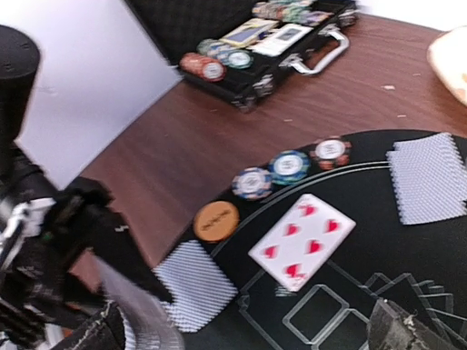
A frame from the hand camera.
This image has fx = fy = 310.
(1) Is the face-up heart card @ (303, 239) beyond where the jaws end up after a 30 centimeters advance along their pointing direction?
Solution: no
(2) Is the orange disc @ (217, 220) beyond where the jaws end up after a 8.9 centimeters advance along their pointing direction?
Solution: yes
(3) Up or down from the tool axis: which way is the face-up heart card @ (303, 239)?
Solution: The gripper should go down.
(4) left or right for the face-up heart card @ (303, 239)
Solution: Hmm, right.
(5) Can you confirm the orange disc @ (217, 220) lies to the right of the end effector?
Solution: no
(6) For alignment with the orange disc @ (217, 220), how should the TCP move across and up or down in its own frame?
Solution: Move the gripper 3.1 centimeters to the left and 10.4 centimeters down.
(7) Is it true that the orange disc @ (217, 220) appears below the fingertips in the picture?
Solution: No.
